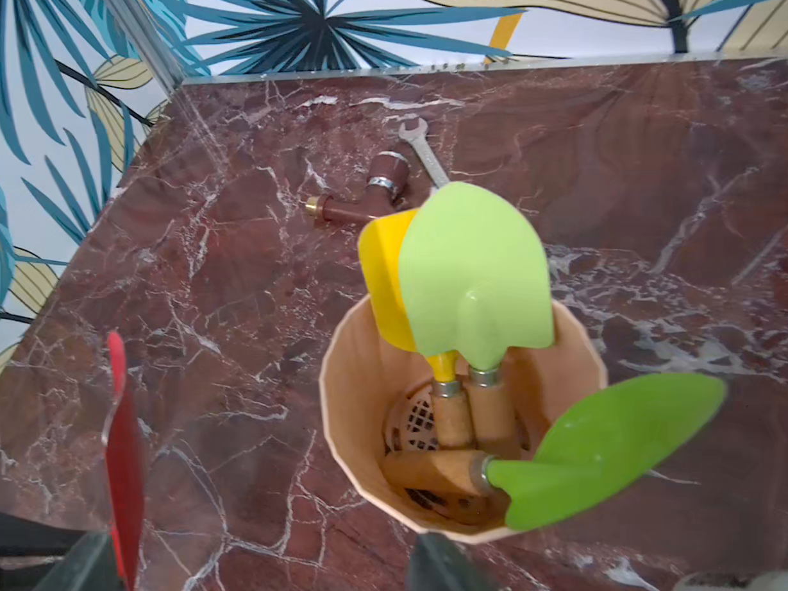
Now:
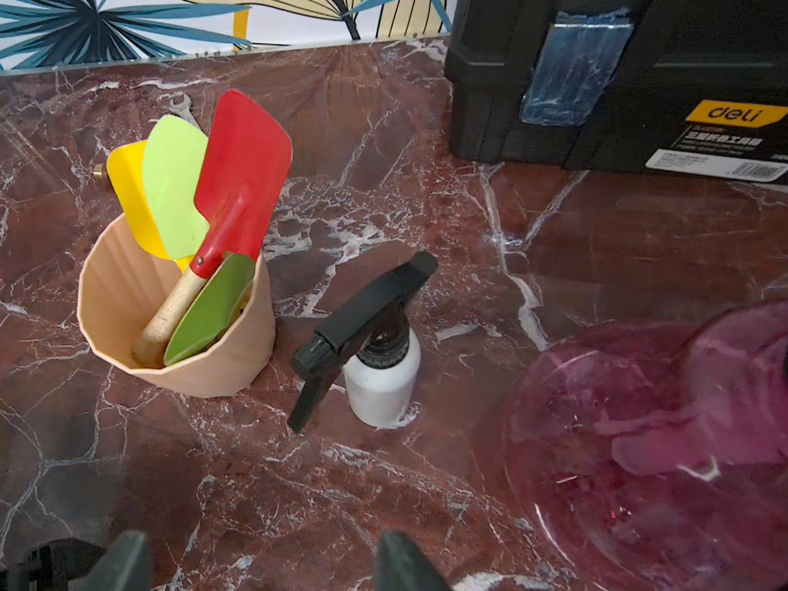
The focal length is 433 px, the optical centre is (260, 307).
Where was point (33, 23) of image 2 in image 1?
[252, 29]
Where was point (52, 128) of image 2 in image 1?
[259, 145]
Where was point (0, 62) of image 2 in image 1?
[210, 68]
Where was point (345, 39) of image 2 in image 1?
[662, 53]
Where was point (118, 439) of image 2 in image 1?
[314, 542]
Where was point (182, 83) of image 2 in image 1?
[416, 103]
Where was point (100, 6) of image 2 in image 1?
[330, 12]
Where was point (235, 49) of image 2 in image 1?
[487, 61]
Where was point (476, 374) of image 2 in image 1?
out of view
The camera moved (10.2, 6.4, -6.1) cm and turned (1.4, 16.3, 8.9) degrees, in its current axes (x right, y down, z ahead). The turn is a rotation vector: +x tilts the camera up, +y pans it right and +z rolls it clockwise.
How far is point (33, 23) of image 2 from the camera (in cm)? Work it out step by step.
In image 1: (252, 29)
Lens distortion: small, but non-square pixels can throw off triangulation
Estimated depth ≈ 64.1 cm
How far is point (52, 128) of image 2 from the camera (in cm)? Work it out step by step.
In image 1: (259, 145)
Lens distortion: small, but non-square pixels can throw off triangulation
Estimated depth ≈ 60.5 cm
